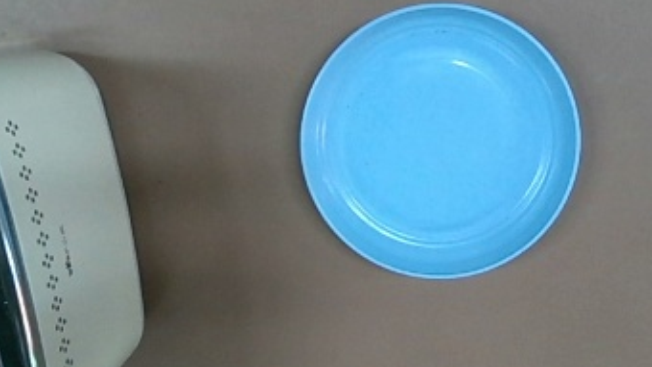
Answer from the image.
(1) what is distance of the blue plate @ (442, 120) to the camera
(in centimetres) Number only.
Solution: 54.3
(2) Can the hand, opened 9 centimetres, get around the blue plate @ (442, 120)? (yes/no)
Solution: no
